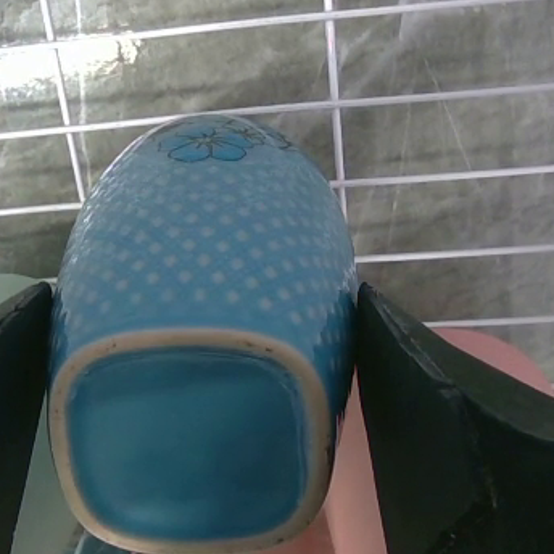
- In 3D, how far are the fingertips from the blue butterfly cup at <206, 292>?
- 3.6 cm
